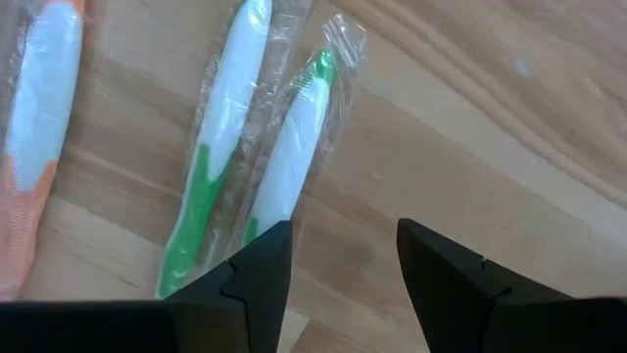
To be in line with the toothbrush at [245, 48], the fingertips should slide 33 millimeters left.
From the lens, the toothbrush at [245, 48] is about 99 millimeters away.
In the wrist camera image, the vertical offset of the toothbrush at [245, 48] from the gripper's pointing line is 59 millimeters up.
